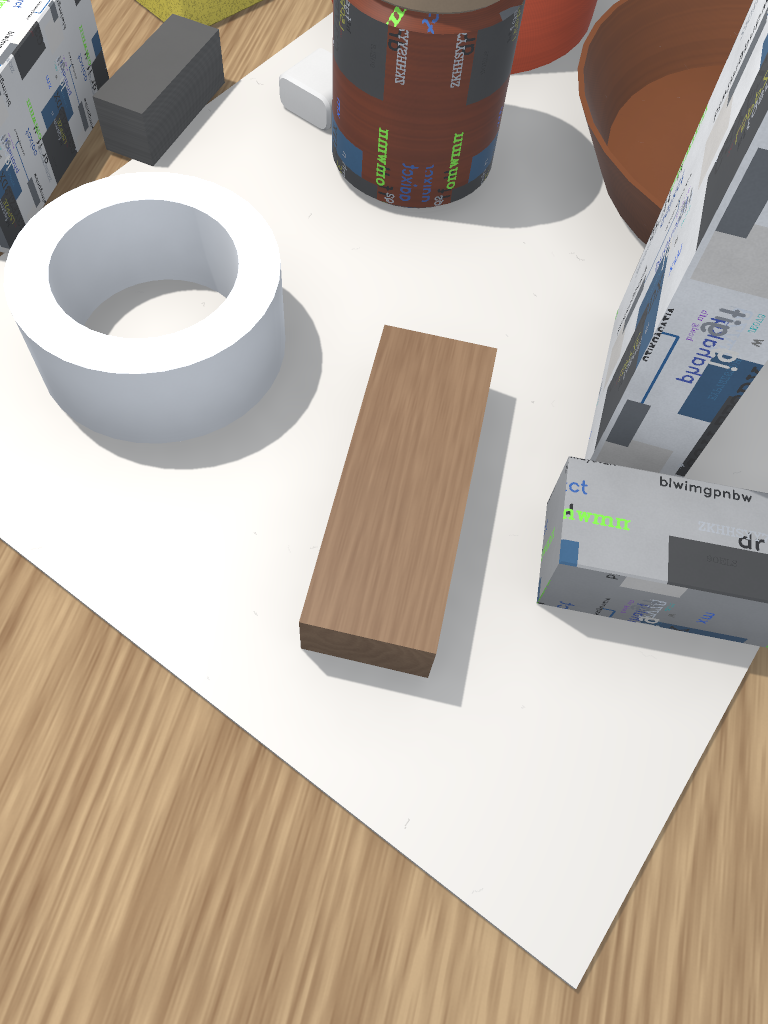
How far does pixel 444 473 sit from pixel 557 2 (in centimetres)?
30.6

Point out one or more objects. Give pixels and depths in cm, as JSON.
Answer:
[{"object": "block", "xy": [160, 89], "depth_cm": 42.9}]

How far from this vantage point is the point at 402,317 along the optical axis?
408 mm

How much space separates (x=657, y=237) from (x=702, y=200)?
8.1 cm

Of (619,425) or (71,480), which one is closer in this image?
(619,425)

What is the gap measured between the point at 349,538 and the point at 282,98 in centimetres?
28.1

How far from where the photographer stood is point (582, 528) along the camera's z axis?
31.5 cm

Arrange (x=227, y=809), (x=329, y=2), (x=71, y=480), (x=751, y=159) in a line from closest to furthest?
(x=751, y=159) < (x=227, y=809) < (x=71, y=480) < (x=329, y=2)

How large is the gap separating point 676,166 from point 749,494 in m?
0.228

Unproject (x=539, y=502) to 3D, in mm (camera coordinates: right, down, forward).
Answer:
(66, -4, 364)

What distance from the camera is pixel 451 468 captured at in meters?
0.337

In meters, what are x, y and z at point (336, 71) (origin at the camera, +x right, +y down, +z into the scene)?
(-0.022, -0.206, 0.402)

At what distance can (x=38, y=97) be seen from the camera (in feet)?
1.315

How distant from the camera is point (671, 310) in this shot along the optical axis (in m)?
0.277

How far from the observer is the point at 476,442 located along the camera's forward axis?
0.344 meters

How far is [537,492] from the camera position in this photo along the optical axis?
0.367m

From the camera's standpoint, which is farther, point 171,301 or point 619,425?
point 171,301

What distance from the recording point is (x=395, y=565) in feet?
1.036
